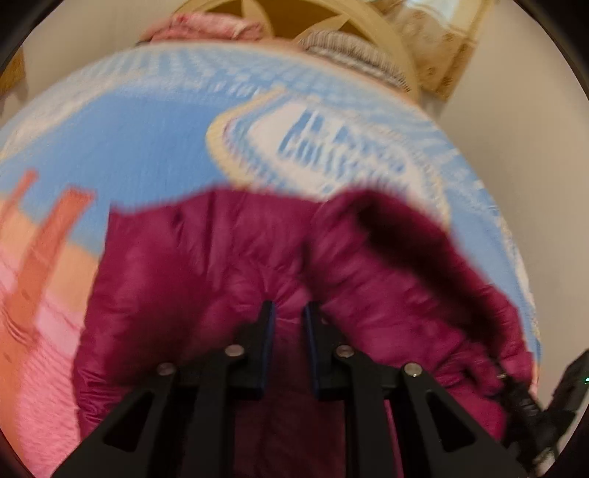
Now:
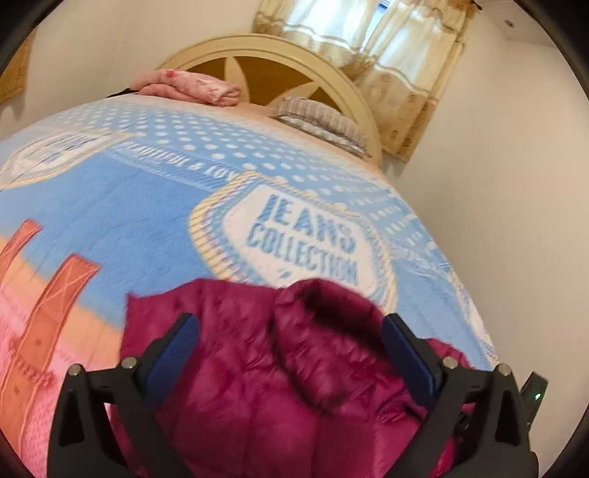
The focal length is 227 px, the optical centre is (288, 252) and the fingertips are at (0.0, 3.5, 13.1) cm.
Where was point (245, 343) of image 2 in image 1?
[273, 273]
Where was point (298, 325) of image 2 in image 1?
[347, 246]
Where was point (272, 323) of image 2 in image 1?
[308, 247]
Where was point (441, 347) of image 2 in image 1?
[499, 298]
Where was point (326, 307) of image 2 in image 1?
[383, 227]
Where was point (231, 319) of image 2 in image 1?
[253, 238]
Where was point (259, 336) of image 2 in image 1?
[293, 262]
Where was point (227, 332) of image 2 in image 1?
[247, 255]
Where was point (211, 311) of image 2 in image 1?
[224, 226]
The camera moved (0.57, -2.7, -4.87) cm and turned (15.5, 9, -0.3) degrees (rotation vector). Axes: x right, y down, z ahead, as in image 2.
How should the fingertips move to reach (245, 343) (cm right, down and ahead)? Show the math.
In image 1: (273, 273)
Lens distortion: too large to triangulate
Depth ≈ 15.6 cm
Right of the camera ≈ -3.1 cm
Down from the camera ≈ 6.7 cm
Offset = (right, down, depth) − fingertips = (-3.1, 6.7, 15.6) − (0.0, 3.5, 13.1) = (-3.1, 3.2, 2.5) cm
Between the fingers? no
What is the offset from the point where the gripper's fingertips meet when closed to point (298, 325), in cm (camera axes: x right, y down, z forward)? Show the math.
In image 1: (347, 246)
Lens distortion: too large to triangulate
Depth ≈ 17.0 cm
Right of the camera = (x − centre x) × depth / focal length = (298 − 288) × 17.0 / 227 = 0.7 cm
Down from the camera = (y − centre y) × depth / focal length = (325 − 252) × 17.0 / 227 = 5.5 cm
Offset = (right, down, depth) − fingertips = (0.7, 5.5, 17.0) − (0.0, 3.5, 13.1) = (0.7, 2.0, 3.9) cm
Between the fingers? no
